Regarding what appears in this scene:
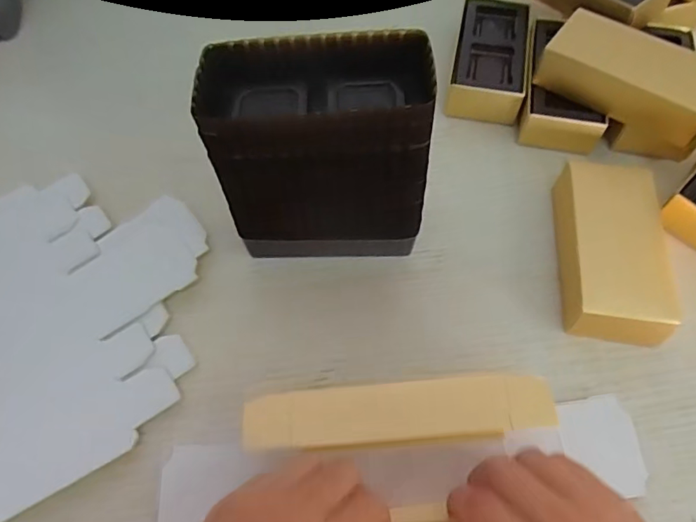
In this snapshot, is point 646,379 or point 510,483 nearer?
point 510,483

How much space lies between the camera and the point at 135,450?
277 mm

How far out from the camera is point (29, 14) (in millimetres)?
473

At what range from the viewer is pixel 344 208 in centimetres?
29.4

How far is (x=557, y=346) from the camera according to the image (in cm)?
30.9

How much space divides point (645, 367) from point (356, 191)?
200 mm

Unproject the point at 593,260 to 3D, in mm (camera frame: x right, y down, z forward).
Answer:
(145, 0, 307)

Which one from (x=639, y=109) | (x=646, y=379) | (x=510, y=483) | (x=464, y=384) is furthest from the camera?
(x=639, y=109)

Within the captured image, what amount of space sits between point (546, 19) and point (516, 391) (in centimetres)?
31.4

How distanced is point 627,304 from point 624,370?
0.137 ft

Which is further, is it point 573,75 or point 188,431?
point 573,75

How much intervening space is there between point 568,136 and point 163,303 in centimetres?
30.3

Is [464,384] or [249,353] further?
[249,353]

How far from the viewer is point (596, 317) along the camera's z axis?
0.291 meters

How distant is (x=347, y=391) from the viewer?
10.48 inches

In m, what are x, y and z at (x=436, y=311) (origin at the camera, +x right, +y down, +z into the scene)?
(0.055, 0.032, 0.324)

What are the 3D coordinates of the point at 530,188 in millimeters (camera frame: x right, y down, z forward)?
(132, -52, 375)

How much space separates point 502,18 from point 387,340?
293mm

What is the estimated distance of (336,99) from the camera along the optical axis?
0.267 meters

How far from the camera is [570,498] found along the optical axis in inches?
8.46

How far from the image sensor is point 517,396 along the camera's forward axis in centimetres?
26.6

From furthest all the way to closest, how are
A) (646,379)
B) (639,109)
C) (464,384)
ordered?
(639,109) > (646,379) > (464,384)

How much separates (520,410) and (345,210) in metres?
0.141
